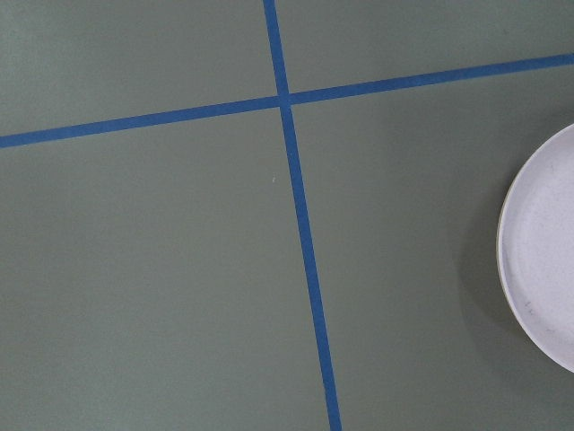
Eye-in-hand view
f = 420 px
Please verify whether the lens is less than 20 centimeters from the point at <8, 244>. True or false? Answer: False
Say the depth of the pink plate at <543, 260>. In centimetres, please. Answer: 36.4 centimeters
Guess how far the point at <560, 368> is from the lens. In centimetres, please. Answer: 37.1 centimeters
What distance separates the point at <147, 292> from the camera? In centimetres, please. Answer: 36.0 centimeters
